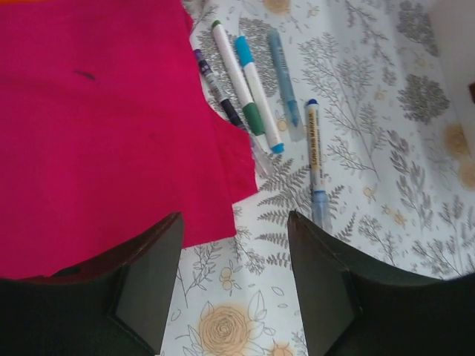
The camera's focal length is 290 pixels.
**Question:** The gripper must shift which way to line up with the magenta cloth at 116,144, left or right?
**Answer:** left

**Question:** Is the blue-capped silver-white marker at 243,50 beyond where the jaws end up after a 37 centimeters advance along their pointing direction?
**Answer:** no

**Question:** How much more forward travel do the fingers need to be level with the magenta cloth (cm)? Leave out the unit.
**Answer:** 9.9

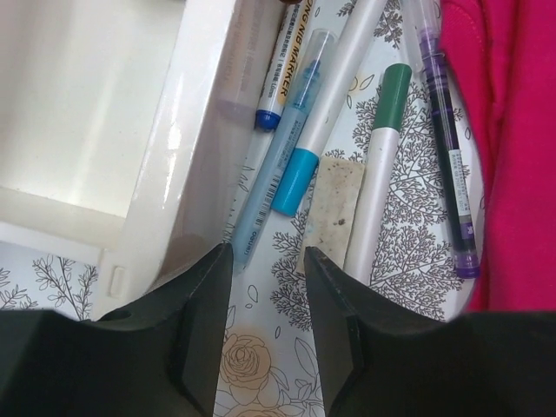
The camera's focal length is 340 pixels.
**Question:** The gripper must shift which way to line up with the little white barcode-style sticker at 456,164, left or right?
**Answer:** right

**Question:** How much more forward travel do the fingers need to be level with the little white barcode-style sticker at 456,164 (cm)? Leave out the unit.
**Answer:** 3.1

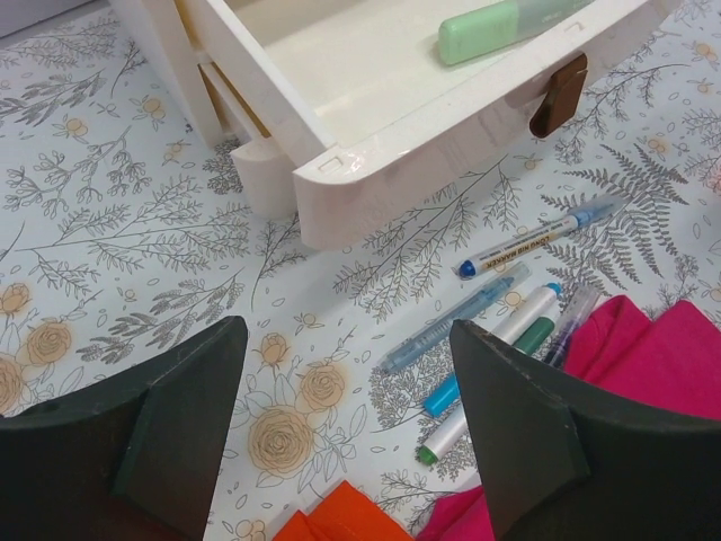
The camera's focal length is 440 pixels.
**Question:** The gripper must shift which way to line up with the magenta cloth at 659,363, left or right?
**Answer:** right

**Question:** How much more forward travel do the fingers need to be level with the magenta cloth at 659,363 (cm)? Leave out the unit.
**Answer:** 5.4

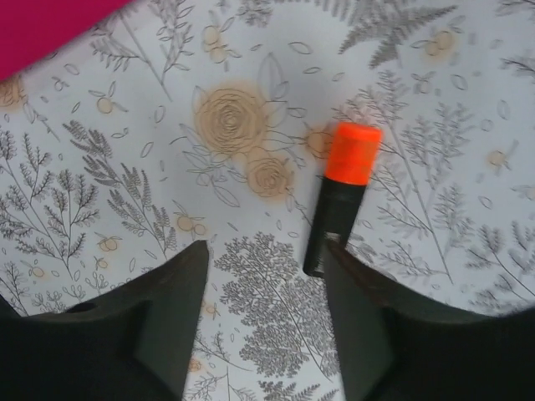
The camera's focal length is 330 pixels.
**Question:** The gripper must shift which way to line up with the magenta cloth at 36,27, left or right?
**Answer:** left

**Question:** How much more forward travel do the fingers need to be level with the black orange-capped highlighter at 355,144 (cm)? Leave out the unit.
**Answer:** 6.2

